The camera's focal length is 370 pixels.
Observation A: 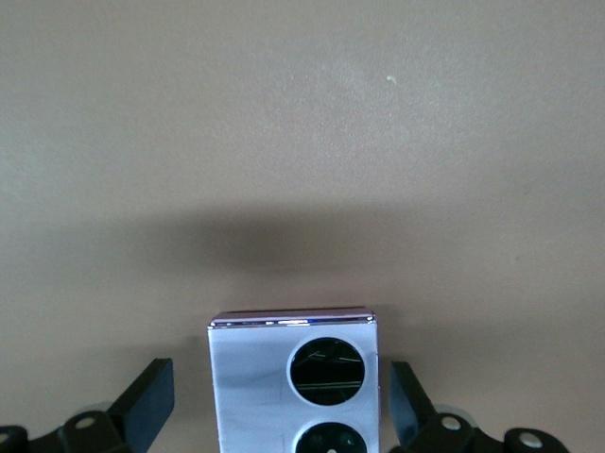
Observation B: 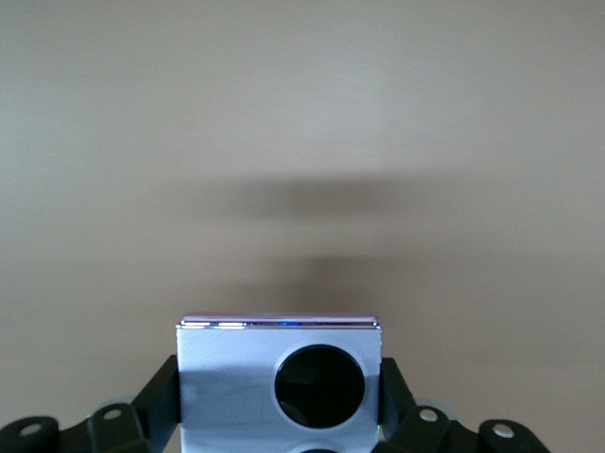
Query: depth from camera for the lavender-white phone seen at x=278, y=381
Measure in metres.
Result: 0.128
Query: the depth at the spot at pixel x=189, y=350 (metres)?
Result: 0.130
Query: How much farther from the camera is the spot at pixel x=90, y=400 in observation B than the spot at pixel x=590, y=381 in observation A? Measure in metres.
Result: 0.160
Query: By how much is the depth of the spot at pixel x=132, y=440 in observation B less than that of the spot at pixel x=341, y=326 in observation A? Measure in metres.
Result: 0.060
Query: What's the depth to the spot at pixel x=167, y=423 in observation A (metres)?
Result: 0.181
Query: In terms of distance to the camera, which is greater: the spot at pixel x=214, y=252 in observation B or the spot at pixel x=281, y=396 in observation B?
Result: spot at pixel x=214, y=252 in observation B
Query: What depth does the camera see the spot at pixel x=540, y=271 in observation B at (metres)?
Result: 0.277
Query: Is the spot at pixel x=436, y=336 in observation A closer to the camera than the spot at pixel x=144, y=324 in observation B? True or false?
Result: True.
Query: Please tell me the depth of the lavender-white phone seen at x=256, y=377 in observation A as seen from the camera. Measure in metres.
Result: 0.160
